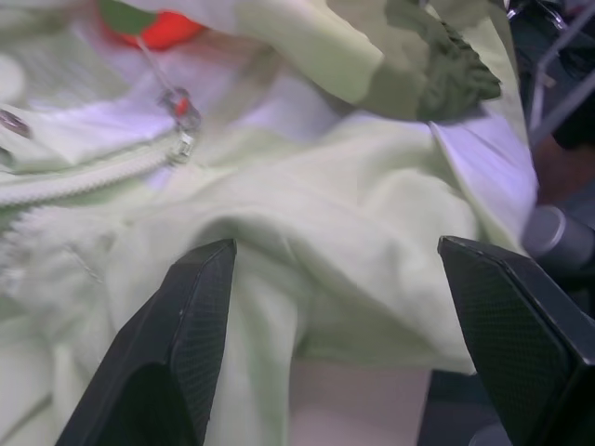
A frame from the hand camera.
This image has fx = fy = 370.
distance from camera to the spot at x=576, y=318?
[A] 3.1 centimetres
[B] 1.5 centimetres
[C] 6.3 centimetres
[C]
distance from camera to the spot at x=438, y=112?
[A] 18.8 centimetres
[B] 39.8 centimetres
[A]
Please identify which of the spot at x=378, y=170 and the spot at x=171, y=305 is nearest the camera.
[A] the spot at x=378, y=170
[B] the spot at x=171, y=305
[B]
